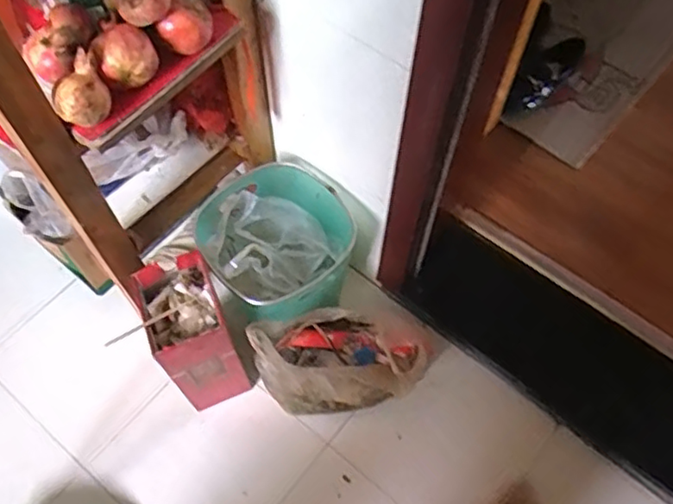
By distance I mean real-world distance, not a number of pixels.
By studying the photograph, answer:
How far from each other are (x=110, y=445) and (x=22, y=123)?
67.9cm

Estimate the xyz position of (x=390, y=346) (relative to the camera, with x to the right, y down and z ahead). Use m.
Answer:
(0.091, 0.160, 1.058)

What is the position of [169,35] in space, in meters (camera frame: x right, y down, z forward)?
(-0.185, -0.239, 0.692)

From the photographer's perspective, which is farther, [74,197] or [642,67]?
[642,67]

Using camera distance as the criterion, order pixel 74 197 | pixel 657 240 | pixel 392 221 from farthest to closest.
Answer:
pixel 657 240, pixel 392 221, pixel 74 197

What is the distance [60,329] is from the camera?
1.248m

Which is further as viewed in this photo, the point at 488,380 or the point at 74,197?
the point at 488,380

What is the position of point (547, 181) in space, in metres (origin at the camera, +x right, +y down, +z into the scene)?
(0.441, -0.147, 1.308)

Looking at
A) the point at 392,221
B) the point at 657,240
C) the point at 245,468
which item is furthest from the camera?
the point at 657,240

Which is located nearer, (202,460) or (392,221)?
(392,221)

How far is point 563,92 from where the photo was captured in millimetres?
1332

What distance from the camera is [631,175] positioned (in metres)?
1.305

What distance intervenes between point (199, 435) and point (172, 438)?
0.047 metres

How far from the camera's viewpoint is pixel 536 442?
1096mm

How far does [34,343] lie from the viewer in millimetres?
1240

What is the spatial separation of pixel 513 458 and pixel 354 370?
327mm

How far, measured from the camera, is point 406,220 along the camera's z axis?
97.0 cm

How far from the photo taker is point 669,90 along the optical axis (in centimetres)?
135.6

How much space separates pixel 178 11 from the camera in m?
0.682

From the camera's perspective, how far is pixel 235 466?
1.097m

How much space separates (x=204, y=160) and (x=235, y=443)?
1.645 feet

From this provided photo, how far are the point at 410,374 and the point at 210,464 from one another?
0.388m

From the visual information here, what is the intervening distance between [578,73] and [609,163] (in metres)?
0.210
